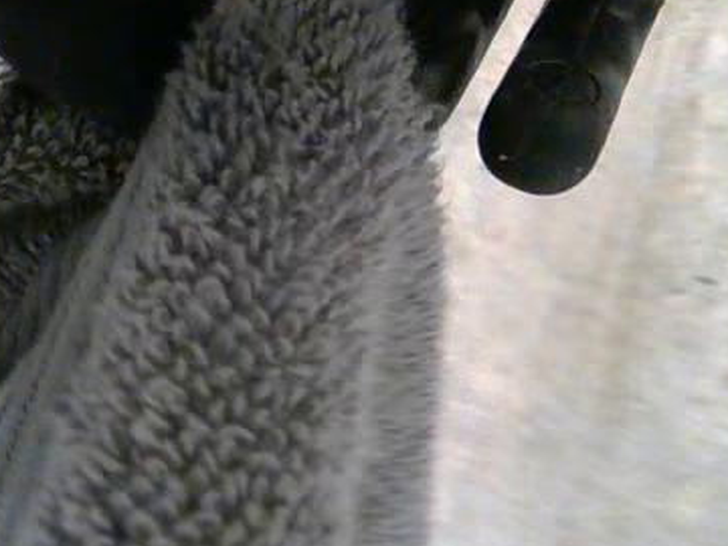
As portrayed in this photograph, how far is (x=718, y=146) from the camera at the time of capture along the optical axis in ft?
2.214

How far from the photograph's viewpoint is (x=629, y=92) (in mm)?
720

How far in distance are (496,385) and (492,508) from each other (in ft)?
0.346

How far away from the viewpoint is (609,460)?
68.5 centimetres

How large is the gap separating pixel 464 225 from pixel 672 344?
214 millimetres

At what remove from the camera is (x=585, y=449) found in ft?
2.284

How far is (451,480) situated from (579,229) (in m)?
0.253

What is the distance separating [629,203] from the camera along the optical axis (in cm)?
70.6

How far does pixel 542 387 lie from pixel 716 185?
0.222 m

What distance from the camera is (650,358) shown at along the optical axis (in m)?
0.680

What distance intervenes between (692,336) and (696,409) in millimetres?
56

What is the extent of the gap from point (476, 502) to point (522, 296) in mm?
187

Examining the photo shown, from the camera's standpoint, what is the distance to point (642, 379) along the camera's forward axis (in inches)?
26.81

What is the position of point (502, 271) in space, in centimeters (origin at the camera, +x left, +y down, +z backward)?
(-12.7, -0.2, -75.6)

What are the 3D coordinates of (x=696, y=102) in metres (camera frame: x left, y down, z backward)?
(-0.280, -0.145, -0.688)

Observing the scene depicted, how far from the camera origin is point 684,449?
65.7 centimetres

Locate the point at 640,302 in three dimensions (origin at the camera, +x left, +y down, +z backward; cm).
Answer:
(-22.8, 2.3, -69.0)

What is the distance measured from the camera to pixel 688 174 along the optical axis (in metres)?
0.684
